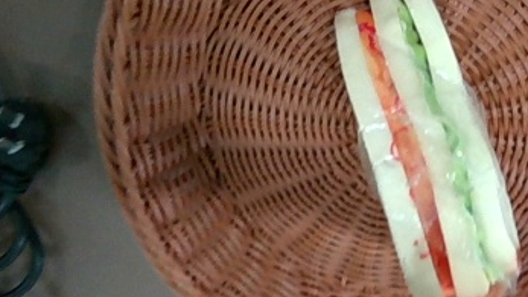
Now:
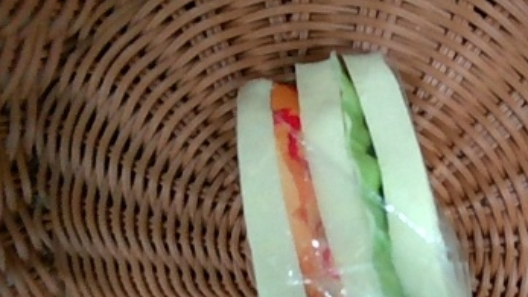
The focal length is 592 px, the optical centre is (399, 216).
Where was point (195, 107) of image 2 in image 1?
[305, 35]
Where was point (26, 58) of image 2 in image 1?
[200, 15]
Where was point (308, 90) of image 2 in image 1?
[378, 10]
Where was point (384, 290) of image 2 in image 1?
[431, 111]
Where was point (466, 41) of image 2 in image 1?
out of view
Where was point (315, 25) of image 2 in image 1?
out of view
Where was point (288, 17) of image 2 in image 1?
out of view
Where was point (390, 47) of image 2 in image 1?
out of view
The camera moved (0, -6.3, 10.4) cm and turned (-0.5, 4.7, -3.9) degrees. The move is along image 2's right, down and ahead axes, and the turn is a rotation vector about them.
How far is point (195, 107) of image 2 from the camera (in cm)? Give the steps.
Same point in image 1: (305, 35)
Lens distortion: small
Without the rotation = (305, 35) rotated by (0.5, -4.7, 3.9) degrees = (267, 19)
Shift in y = 19 - 107 = -88 px
Pixels from centre = 19 - 216 = -197 px
Depth = (focal length * move down - pixels from centre * move ahead) / shift = (592 * (-6.3) - (-197) * 10.4) / (-88) = (-3729.6 - (-2048.8)) / (-88) = -1680.8 / (-88) = 19.1 cm
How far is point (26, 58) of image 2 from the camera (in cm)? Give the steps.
Same point in image 1: (200, 15)
Lens distortion: small
Without the rotation = (200, 15) rotated by (0.5, -4.7, 3.9) degrees = (159, -12)
Shift in x = 159 - 26 = 133 px
Pixels from centre = 159 - 399 = -240 px
Depth = (focal length * move right - pixels from centre * move ahead) / shift = (592 * 0 - (-240) * 10.4) / 133 = (0 - (-2496)) / 133 = 2496 / 133 = 18.8 cm
